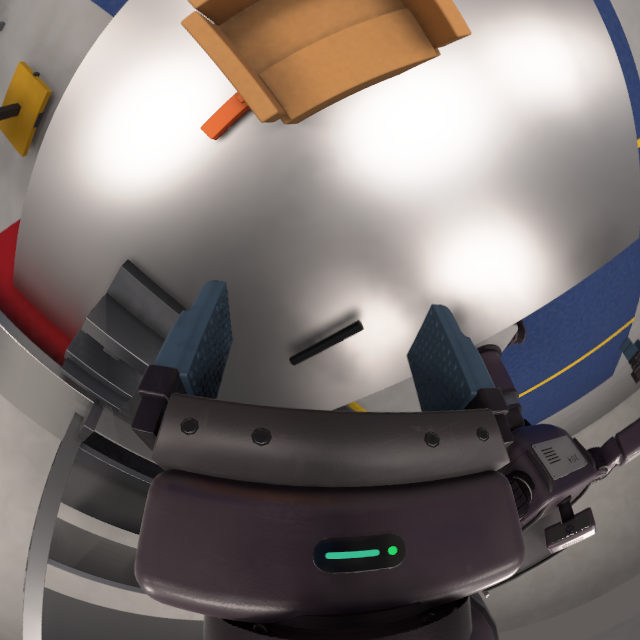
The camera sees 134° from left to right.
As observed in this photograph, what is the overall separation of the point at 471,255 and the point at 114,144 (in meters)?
0.59

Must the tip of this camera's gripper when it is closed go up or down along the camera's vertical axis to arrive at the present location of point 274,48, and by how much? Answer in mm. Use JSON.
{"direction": "up", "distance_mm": 212}

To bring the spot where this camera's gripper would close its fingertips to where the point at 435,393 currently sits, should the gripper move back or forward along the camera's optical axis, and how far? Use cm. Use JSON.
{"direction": "back", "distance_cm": 2.2}

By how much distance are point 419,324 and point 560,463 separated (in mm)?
598

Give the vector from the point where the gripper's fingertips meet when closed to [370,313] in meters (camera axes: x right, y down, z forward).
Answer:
(0.087, -0.013, 0.351)

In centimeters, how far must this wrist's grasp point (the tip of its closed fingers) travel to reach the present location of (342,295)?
33.0

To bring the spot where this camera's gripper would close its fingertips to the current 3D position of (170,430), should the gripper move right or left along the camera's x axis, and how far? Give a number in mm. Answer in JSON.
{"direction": "left", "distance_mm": 39}

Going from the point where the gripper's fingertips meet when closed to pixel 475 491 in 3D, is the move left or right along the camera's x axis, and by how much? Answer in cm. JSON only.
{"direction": "right", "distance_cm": 3.5}

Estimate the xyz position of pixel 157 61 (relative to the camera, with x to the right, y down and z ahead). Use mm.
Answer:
(-213, -339, 194)

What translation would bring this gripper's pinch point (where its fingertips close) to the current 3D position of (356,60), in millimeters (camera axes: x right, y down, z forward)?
(24, -198, 8)

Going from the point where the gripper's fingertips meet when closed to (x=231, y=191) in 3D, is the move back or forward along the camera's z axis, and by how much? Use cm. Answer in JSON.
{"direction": "forward", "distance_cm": 20.4}

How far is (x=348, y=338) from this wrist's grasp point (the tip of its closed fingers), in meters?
0.40

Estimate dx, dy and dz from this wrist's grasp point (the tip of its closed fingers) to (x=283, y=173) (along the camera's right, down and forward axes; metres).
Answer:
(-0.052, -0.195, 0.191)

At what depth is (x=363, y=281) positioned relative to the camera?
17.24 inches

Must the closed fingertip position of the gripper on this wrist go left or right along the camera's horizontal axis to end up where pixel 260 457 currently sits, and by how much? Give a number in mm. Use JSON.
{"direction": "left", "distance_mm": 17}

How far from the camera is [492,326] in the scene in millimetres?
507

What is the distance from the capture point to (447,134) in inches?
10.91

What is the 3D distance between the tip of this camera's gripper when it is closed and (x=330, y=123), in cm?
28.6

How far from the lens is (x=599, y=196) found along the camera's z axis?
0.941ft

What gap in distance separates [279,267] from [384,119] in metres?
0.27
